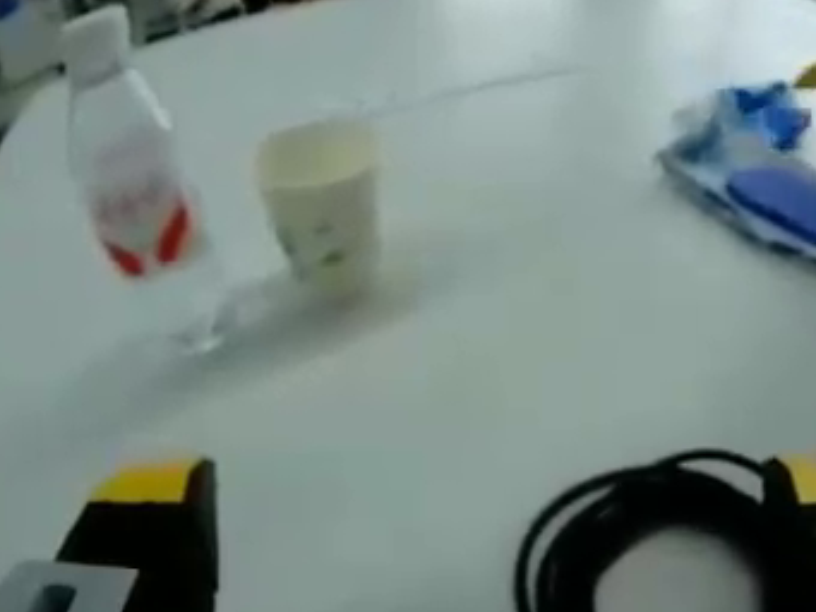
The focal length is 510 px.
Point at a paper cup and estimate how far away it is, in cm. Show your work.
Pixel: (318, 166)
Edge pixels: (318, 123), (318, 289)
Size in pixels = 289 − 123 = 166 px
Physical size ≈ 8.9 cm
Distance = focal length × physical size ÷ size in pixels = 510 × 8.9 ÷ 166 = 27.3 cm
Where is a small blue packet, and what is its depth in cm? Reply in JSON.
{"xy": [730, 164], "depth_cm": 37.9}
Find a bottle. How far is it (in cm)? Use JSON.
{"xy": [126, 166], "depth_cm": 16.7}
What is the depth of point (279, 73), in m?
0.56
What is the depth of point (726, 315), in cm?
26.7
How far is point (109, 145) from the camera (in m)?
0.16
